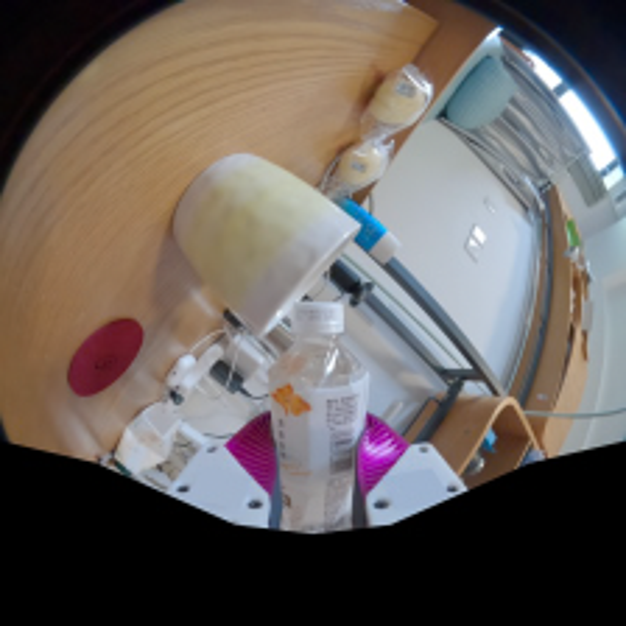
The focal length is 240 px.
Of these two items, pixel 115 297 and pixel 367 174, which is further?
pixel 367 174

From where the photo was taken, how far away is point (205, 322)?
1.028ft

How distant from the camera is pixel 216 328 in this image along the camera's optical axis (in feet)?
1.27

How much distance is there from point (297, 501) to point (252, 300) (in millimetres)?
113

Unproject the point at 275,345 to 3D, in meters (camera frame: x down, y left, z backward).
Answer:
(0.059, 0.069, -0.424)

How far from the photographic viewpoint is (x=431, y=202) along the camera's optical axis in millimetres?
749

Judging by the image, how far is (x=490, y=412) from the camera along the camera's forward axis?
37.0cm

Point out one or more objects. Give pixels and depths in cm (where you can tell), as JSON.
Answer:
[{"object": "light wooden table", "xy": [169, 113]}, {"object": "clear plastic bottle", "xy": [322, 415]}, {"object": "flat red lid", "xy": [104, 353]}, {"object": "pale cup", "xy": [258, 230], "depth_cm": 10.0}]

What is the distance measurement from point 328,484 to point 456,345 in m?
0.43

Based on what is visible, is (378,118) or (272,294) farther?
(378,118)

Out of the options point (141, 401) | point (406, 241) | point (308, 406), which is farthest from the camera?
point (406, 241)

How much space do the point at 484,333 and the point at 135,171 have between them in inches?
36.98

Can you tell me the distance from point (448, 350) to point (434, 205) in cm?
51.6

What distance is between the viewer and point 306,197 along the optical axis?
0.11 meters

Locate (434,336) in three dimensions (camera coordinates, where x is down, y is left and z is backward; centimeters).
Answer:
(7.1, -34.0, -63.1)

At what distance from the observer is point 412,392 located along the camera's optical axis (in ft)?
2.00

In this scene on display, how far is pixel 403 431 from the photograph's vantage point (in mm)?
573

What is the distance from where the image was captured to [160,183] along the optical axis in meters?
0.09
